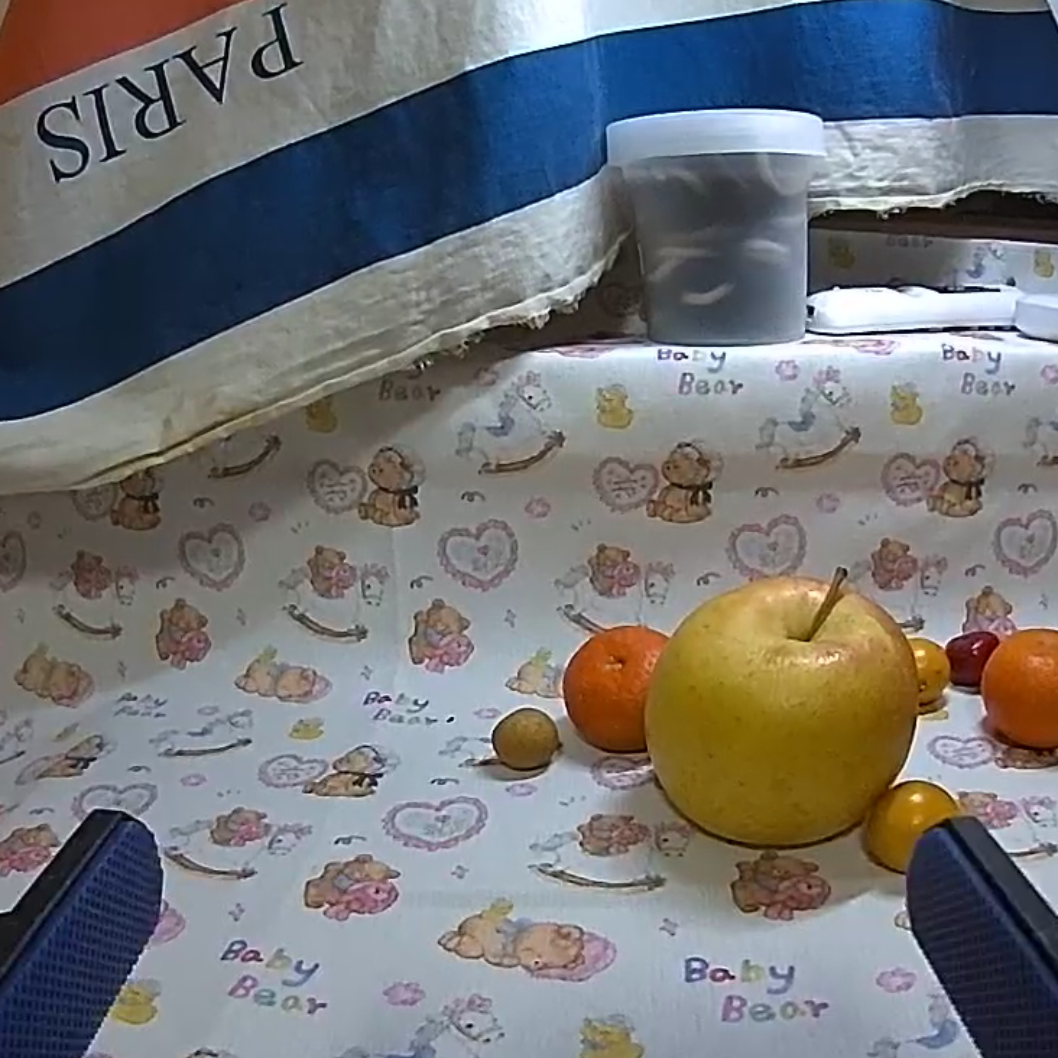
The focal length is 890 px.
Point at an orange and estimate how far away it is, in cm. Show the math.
Pixel: (613, 685)
Opposite edges: (597, 748), (620, 626)
Apparent size = √((620 − 597)² + (748 − 626)²) = 124 px
Real size ≈ 4.8 cm
Distance from the camera = focal length × real size ÷ apparent size = 890 × 4.8 ÷ 124 = 34.5 cm
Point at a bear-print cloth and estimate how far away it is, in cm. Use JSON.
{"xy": [389, 1044], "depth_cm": 20.1}
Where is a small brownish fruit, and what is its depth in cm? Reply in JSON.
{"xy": [526, 736], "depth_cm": 32.5}
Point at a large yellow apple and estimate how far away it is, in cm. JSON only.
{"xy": [786, 719], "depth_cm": 24.7}
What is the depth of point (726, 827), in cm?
26.3
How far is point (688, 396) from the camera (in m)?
0.376
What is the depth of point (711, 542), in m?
0.398
